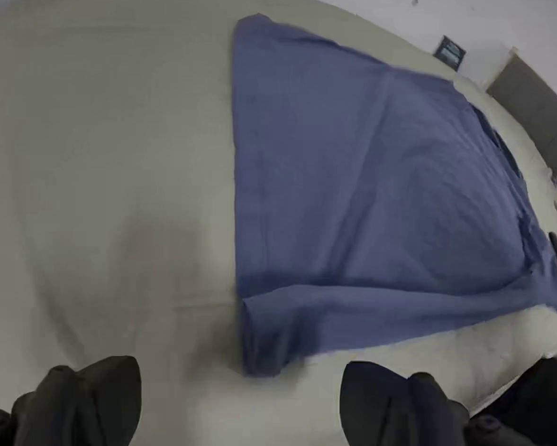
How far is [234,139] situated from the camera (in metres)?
0.222

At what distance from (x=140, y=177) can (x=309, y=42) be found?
0.392m

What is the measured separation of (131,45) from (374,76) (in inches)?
14.91

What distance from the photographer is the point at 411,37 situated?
37.42 inches

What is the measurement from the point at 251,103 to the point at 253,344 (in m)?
0.220

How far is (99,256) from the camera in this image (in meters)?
0.140

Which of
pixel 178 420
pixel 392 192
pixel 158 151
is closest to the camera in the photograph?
pixel 178 420

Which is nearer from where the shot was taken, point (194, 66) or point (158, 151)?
point (158, 151)

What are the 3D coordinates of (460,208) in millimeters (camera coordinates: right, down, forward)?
(236, -23, 302)

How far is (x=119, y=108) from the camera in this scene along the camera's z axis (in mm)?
202

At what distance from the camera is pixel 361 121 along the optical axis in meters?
0.306

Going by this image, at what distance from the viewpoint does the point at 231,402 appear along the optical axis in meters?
0.137

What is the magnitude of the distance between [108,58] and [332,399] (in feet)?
1.330

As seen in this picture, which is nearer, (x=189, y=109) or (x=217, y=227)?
(x=217, y=227)

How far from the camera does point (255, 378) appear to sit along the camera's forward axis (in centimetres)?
14.8

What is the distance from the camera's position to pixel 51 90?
0.191 meters

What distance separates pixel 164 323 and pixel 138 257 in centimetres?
4.4

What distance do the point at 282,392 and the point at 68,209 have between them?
0.623 feet

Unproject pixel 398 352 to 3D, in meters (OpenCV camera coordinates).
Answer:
(0.102, 0.103, 0.192)

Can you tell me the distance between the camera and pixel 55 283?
0.123 metres

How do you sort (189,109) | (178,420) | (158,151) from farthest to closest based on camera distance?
1. (189,109)
2. (158,151)
3. (178,420)

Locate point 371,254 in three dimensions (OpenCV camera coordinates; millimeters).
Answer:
(77, 24, 213)

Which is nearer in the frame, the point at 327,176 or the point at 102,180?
the point at 102,180
